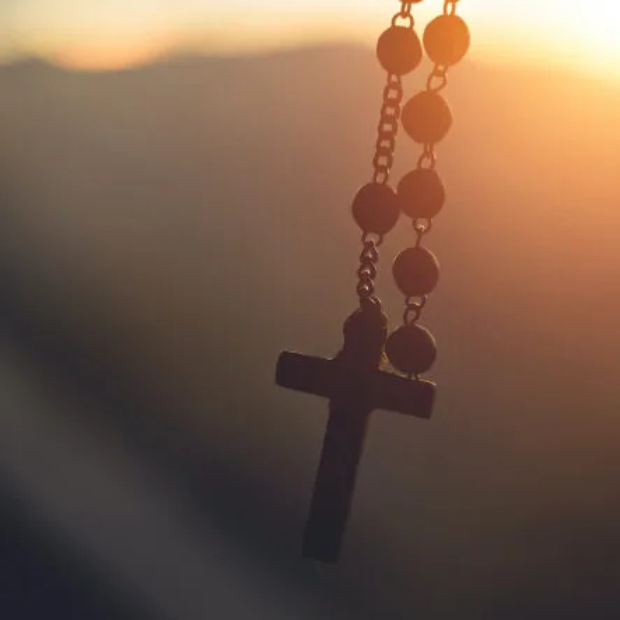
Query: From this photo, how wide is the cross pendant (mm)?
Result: 26
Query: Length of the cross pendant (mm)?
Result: 44
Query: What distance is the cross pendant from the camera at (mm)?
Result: 269
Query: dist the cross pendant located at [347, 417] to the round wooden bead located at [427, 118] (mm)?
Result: 51
